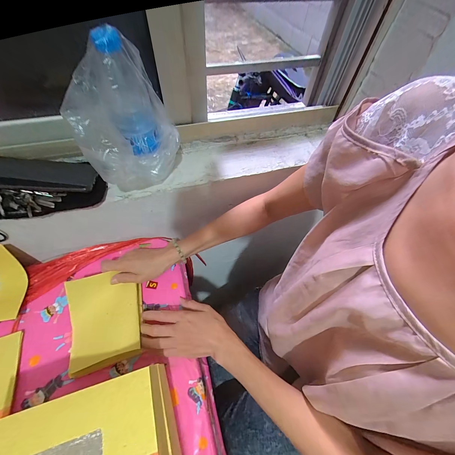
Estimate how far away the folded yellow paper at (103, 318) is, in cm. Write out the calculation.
Opposite edges: (102, 273), (102, 369)
Actual size ≈ 16.8 cm
Apparent size = 369 − 273 = 96 px
Focal length ≈ 220 px
Distance from the camera = focal length × actual size / apparent size = 220 × 16.8 / 96 = 38.5 cm
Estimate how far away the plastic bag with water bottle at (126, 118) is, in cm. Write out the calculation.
Opposite edges: (90, 29), (163, 181)
Actual size ≈ 26.2 cm
Apparent size = √((163 − 90)² + (181 − 29)²) = 169 px
Distance from the camera = focal length × actual size / apparent size = 220 × 26.2 / 169 = 34.1 cm
